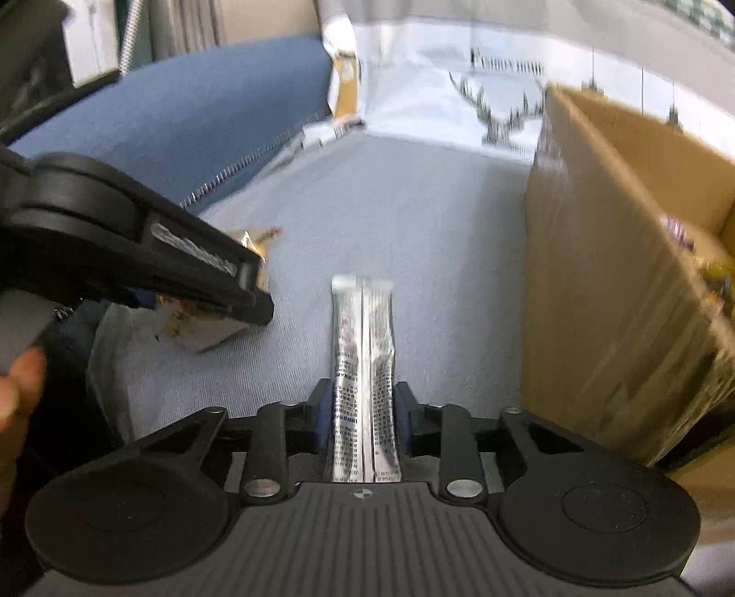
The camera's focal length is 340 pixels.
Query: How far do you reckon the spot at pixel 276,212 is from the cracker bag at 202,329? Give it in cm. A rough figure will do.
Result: Looks like 17 centimeters.
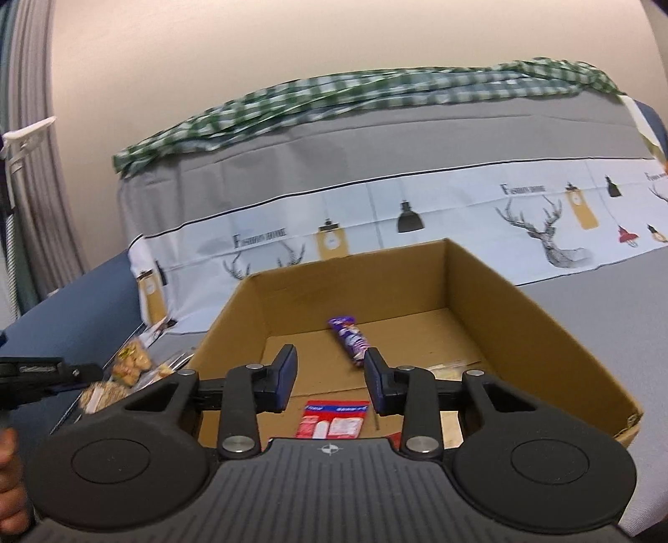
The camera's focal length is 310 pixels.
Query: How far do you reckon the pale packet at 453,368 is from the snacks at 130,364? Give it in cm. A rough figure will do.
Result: Looks like 49 centimeters.
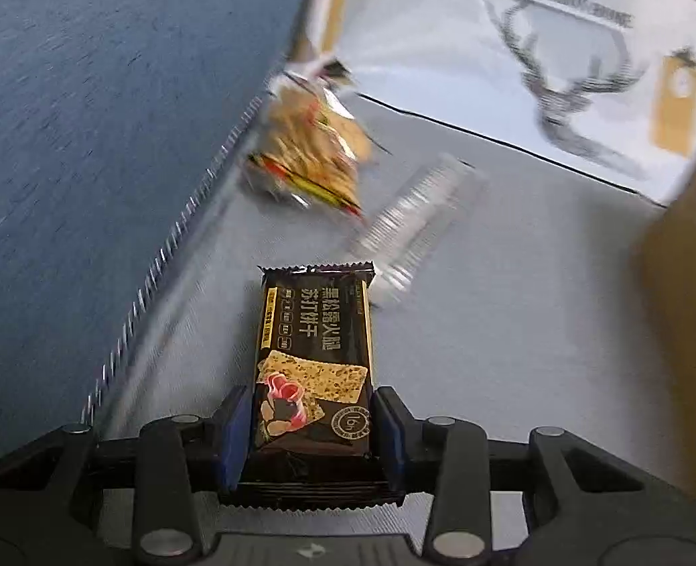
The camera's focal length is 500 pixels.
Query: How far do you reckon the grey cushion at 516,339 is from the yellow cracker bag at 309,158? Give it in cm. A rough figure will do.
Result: Looks like 15 centimeters.
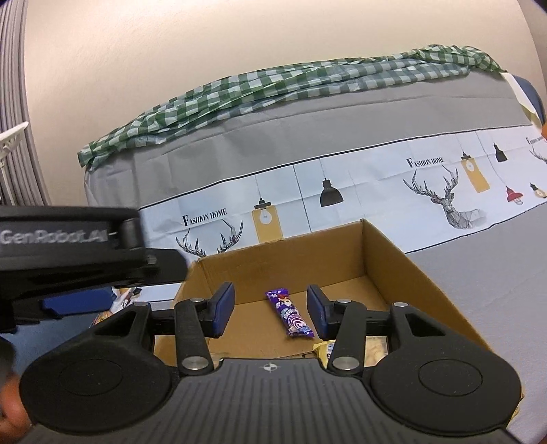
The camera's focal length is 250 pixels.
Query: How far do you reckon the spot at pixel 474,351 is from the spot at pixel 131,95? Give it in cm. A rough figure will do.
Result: Looks like 102 centimeters.
